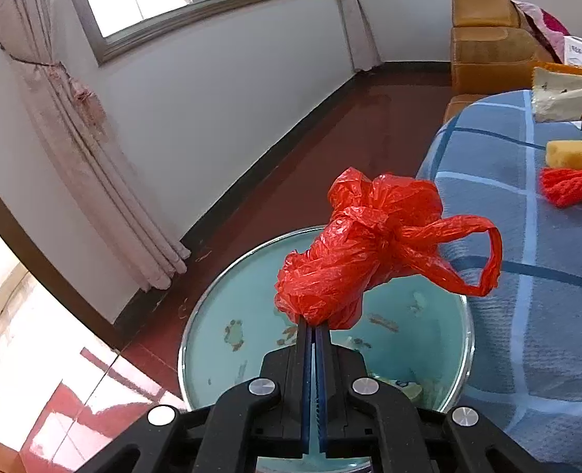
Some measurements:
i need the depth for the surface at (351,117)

Around 196.8 centimetres.

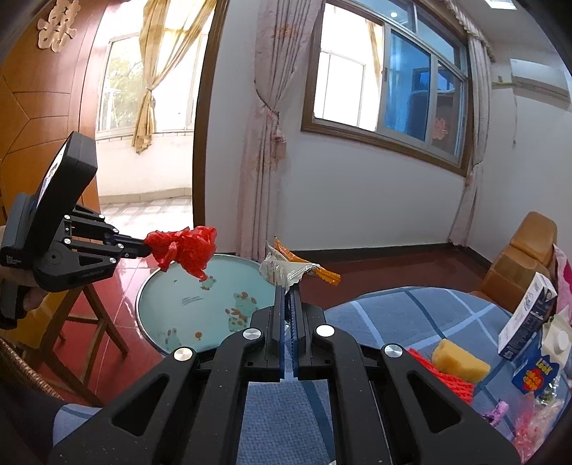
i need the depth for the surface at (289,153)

Around 116.2 centimetres.

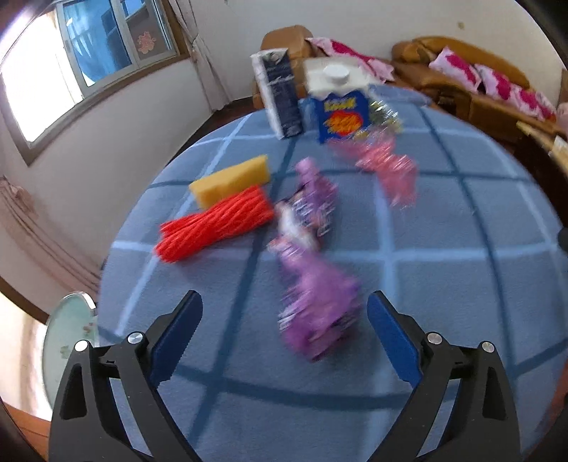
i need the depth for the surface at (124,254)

Around 20.5 centimetres.

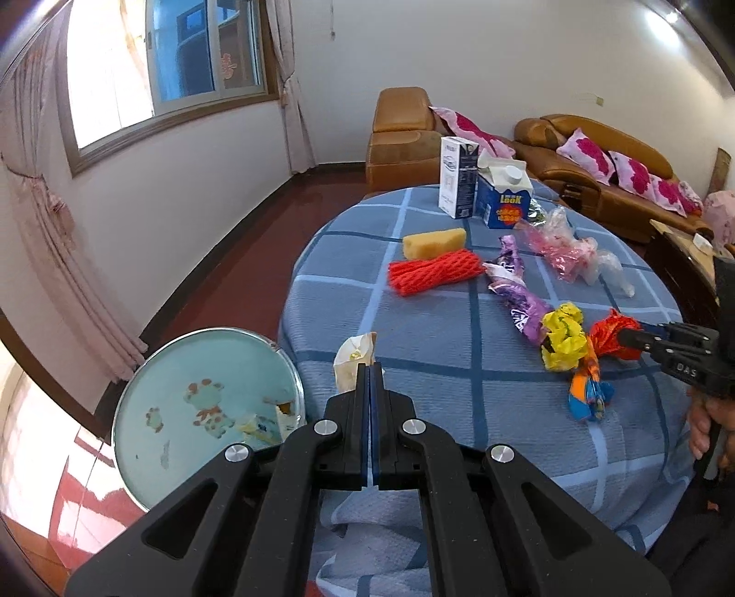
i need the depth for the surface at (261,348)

Around 27.7 centimetres.

